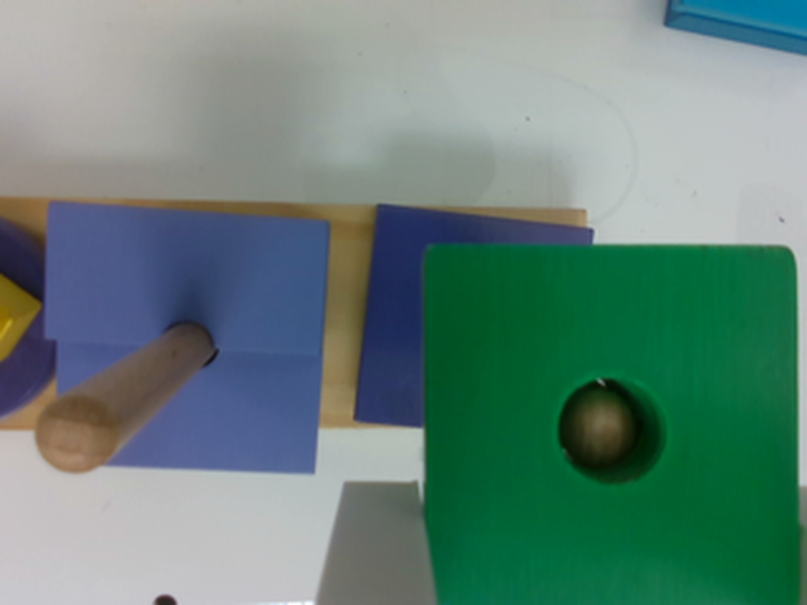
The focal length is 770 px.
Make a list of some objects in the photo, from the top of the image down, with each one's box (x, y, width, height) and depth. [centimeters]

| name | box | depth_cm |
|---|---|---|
| wooden peg board | [0, 199, 588, 230] | 28.9 |
| blue square block | [45, 202, 283, 272] | 21.5 |
| blue square block | [356, 204, 237, 222] | 27.9 |
| purple round block | [0, 219, 55, 197] | 26.4 |
| yellow block | [0, 275, 40, 88] | 24.5 |

